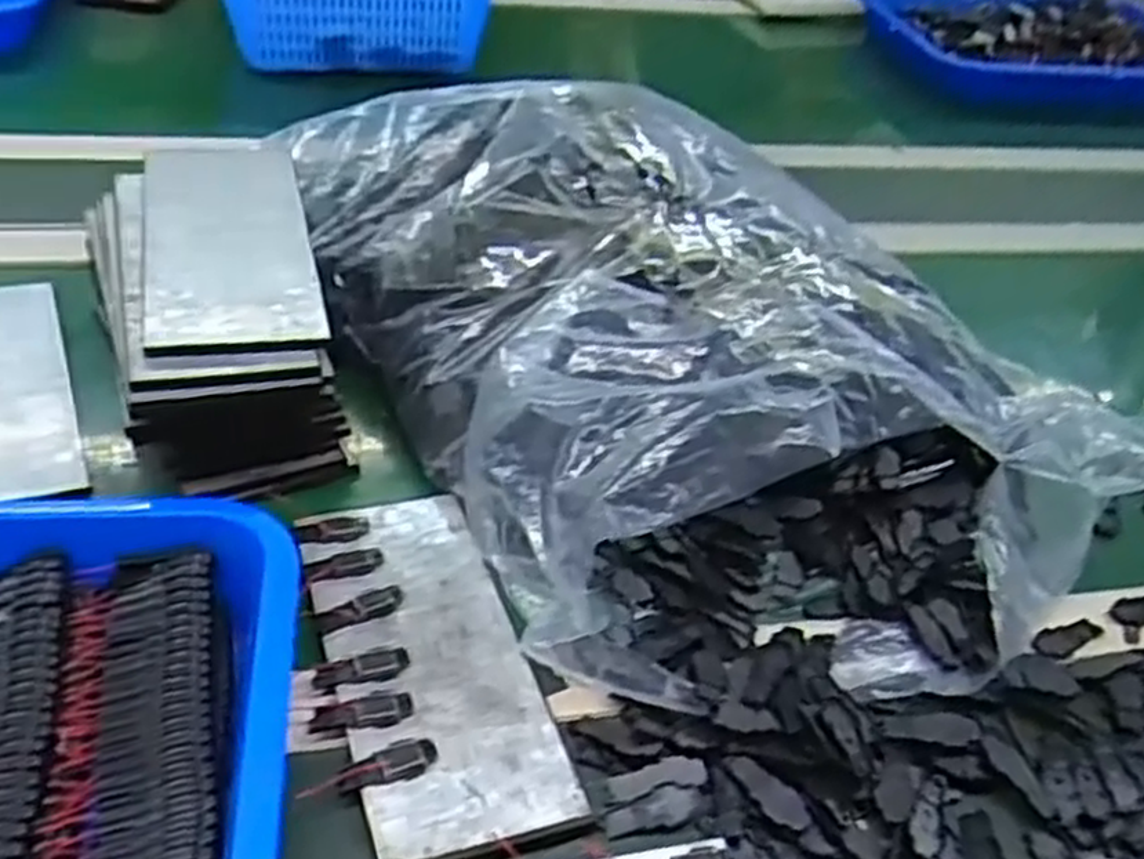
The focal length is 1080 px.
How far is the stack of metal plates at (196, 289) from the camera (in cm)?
56.4
